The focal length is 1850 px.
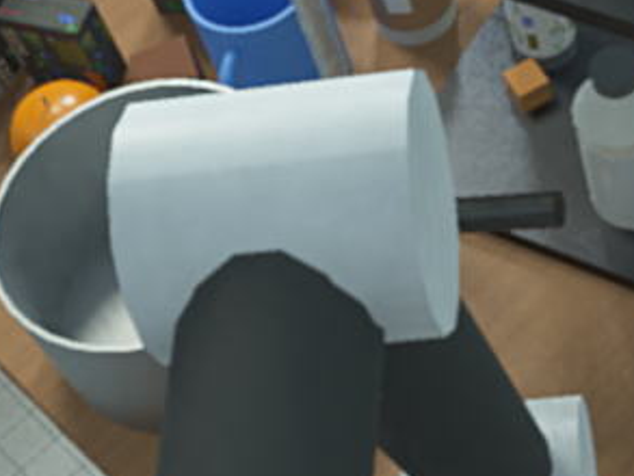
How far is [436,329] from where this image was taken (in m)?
0.576

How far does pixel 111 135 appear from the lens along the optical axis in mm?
1233

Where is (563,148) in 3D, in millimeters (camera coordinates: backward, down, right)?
(-1218, -60, 163)

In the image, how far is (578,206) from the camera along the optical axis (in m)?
1.190

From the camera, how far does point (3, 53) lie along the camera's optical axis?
4.520 ft

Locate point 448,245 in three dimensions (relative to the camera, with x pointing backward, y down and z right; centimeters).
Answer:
(-60.8, 0.3, 4.3)

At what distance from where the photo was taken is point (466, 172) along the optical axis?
122.7 centimetres

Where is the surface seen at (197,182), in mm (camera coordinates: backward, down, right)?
(-564, -17, -36)

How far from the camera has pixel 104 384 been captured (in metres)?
1.142

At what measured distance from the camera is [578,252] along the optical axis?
3.841ft

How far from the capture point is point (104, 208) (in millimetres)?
1275

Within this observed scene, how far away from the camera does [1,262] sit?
117.2 centimetres

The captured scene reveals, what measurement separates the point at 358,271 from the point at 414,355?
0.381 feet
